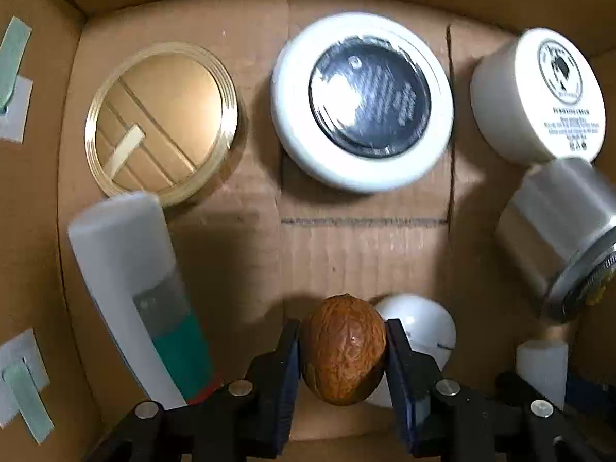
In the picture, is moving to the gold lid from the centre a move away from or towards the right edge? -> away from
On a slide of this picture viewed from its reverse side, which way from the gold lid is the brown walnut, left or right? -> left
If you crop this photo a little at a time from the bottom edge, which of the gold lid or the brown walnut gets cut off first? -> the brown walnut
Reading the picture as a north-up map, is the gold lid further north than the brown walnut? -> yes
